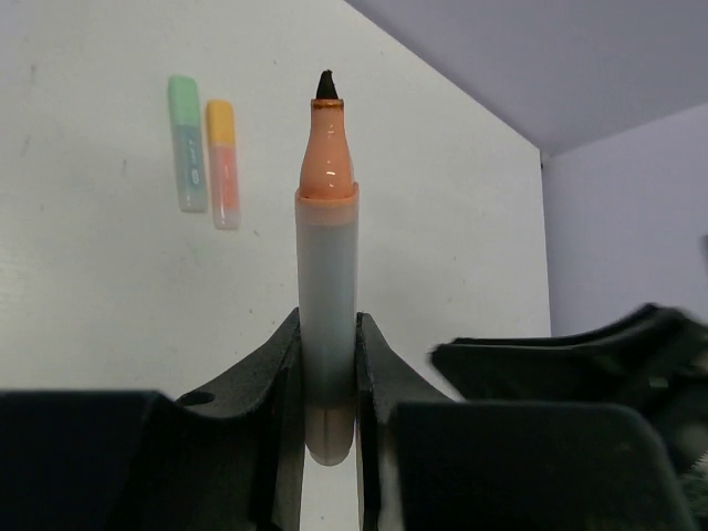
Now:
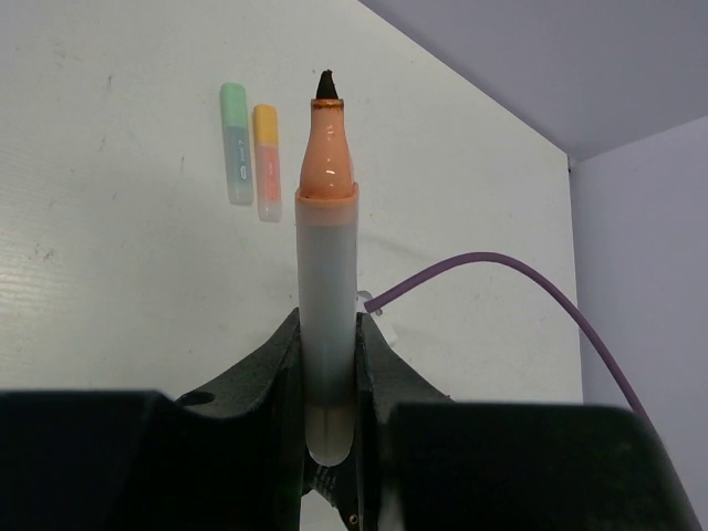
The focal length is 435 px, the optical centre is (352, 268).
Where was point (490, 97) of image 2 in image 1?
[462, 90]
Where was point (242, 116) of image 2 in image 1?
[194, 113]
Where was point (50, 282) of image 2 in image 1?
out of view
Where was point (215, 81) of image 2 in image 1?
[161, 73]
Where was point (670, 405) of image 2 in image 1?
hidden
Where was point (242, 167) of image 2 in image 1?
[194, 171]
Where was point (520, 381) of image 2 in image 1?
hidden
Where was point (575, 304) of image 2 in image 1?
[548, 301]
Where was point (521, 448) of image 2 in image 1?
on the gripper
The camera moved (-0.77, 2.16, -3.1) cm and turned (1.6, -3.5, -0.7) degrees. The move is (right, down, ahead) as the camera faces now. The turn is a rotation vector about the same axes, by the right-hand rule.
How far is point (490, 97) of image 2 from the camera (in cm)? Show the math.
Same point in image 1: (462, 90)
Lens distortion: small
Without the rotation = (462, 90) rotated by (-1.6, 3.5, 0.7) degrees = (491, 103)
Disparity in y = 103 - 97 = 6 px, too small to triangulate
Depth ≈ 73.9 cm
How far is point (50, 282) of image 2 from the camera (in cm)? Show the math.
Same point in image 1: out of view, so can't triangulate
Depth ≈ 31.9 cm
